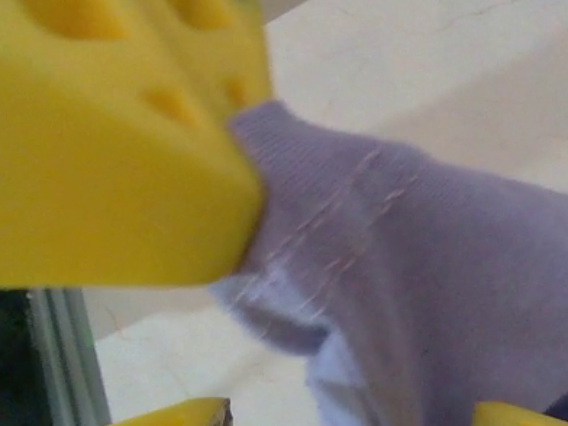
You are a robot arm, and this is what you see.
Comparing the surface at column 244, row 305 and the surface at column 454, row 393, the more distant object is the surface at column 454, row 393.
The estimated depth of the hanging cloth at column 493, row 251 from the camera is 0.089 m.
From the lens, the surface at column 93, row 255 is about 0.063 m away.
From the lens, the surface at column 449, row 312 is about 0.090 m away.
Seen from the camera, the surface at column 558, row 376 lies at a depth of 0.097 m.
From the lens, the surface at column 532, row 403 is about 0.097 m away.
